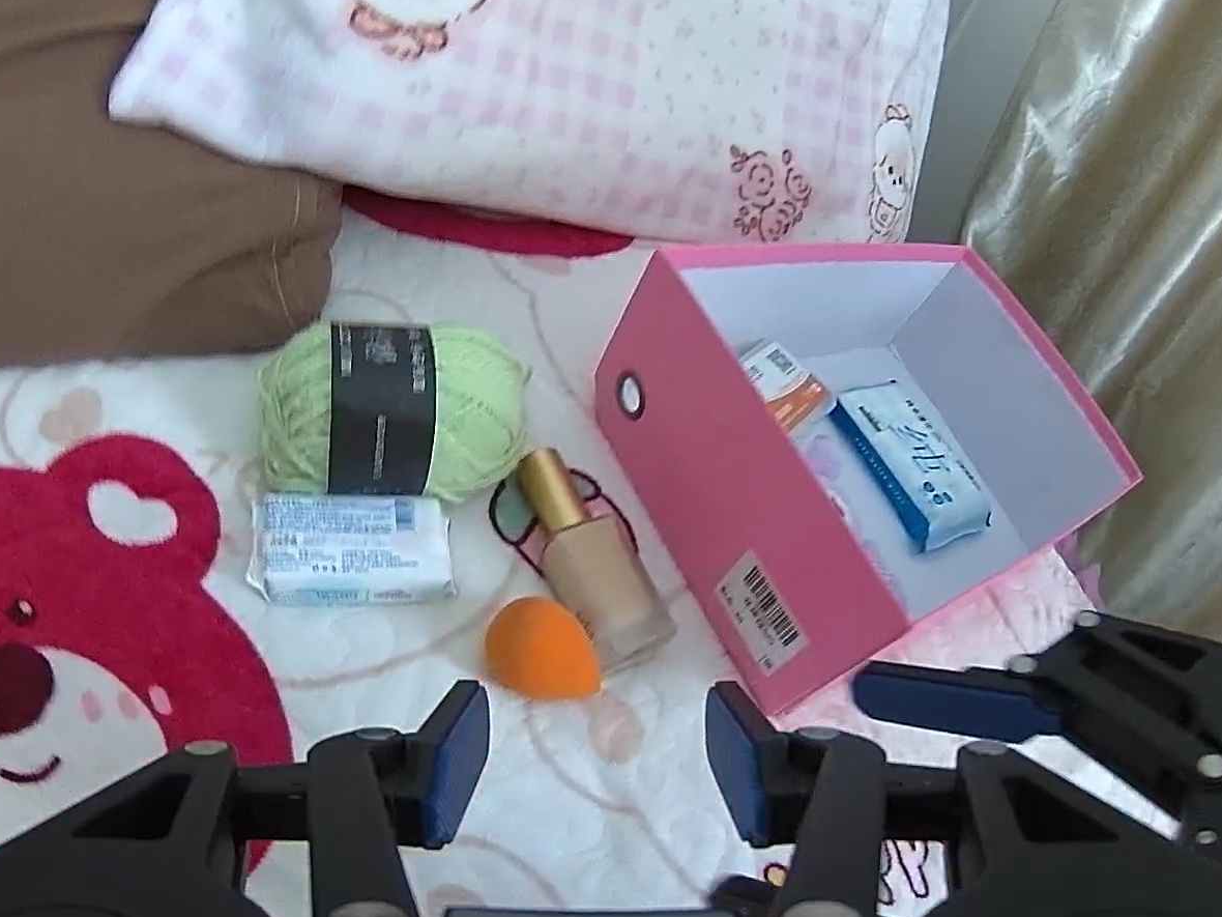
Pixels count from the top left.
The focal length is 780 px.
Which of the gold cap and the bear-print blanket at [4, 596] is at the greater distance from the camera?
The gold cap.

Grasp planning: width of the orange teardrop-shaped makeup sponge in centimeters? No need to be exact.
4 cm.

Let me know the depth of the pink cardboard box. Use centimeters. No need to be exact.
31 cm.

